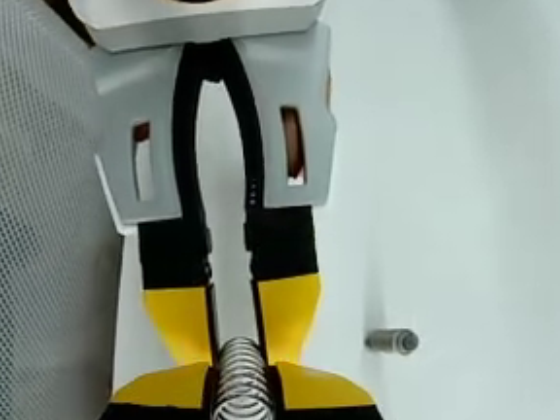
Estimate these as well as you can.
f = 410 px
Q1. Where along the depth axis is the spring at <242, 417>, counting from the camera, in meters? Use a full sentence.
A1. The z-distance from the camera to the spring at <242, 417> is 0.101 m.

Q2. How far is the table at <524, 216> from me, looking through this camera, in meters? Use a full sentence.
A2. In this image, the depth of the table at <524, 216> is roughly 0.315 m.

Q3. Tell me if point <300, 142> is beyond 0.07 m from the camera. Answer yes or no.
A3. yes

Q4. How far are the table at <524, 216> and the spring at <242, 417> from each other, in meters? Use a full sentence.
A4. The Euclidean distance from the table at <524, 216> to the spring at <242, 417> measures 0.313 m.

Q5. Is point <312, 32> more in the foreground than point <436, 67>? Answer yes or no.
A5. yes

Q6. camera distance: point <387, 8> less than point <269, 199>? Answer yes or no.
A6. no

Q7. closer one? point <30, 34> / point <226, 323>
Use a full sentence.
A7. Of point <30, 34> and point <226, 323>, the camera is closer to point <30, 34>.

Q8. How far from point <300, 142> is point <436, 67>, in meters? Use a full sentence.
A8. In the real scene, point <436, 67> and point <300, 142> are separated by 0.280 m, point to point.

